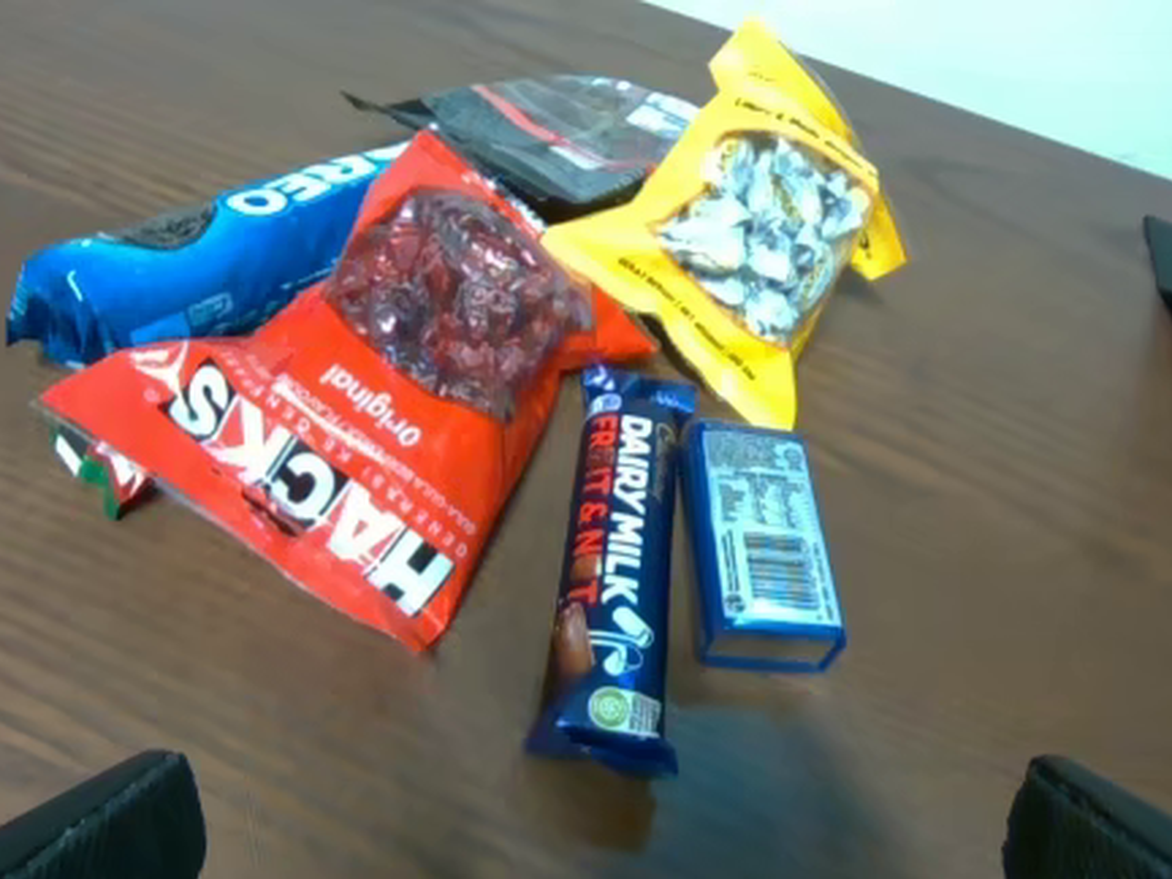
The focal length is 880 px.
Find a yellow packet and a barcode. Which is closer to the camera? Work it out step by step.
Yellow packet: pixel (720, 253), depth ≈ 31.0 cm
Barcode: pixel (782, 571), depth ≈ 25.1 cm
Depths: 25.1 < 31.0
Answer: barcode
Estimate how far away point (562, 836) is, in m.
0.214
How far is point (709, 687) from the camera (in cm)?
24.9
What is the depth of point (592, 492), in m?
0.265
